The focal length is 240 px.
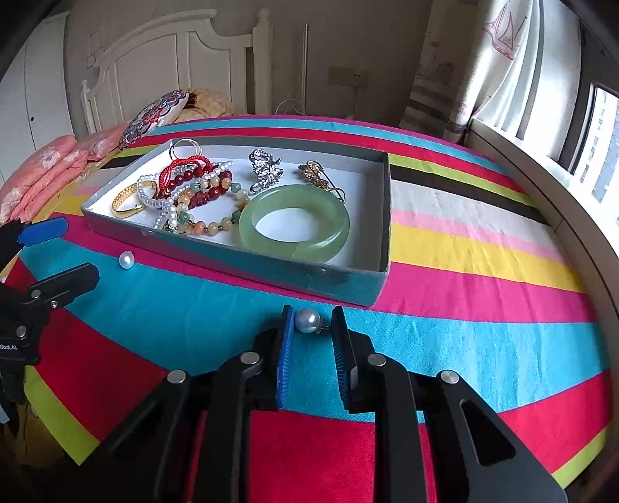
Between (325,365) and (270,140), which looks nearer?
(325,365)

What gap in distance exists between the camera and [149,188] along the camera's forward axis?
0.742ft

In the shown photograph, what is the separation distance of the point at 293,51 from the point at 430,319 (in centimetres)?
115.5

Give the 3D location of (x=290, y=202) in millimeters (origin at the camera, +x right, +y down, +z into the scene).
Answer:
(-17, -43, 189)

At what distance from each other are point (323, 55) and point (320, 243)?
3.544ft

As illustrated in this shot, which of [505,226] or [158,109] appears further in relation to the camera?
[158,109]

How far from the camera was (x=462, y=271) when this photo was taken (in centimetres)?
16.0

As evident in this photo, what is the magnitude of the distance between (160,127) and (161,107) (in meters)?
0.384

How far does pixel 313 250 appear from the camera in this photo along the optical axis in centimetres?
14.1

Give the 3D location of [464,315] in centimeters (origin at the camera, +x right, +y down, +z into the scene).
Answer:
(10.3, 4.0, 13.4)

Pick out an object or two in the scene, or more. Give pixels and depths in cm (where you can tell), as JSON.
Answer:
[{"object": "green jade bangle", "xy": [294, 223]}, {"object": "grey box tray", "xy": [348, 284], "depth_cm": 12.4}, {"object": "gold bangle", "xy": [130, 201]}]

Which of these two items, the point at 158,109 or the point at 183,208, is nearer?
the point at 183,208

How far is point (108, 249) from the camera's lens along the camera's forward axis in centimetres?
16.2

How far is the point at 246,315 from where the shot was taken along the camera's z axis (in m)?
0.132

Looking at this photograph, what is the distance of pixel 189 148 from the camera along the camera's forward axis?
273mm

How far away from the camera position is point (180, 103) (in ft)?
2.327

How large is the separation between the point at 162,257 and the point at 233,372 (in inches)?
5.22

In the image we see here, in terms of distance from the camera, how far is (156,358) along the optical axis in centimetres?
10.7
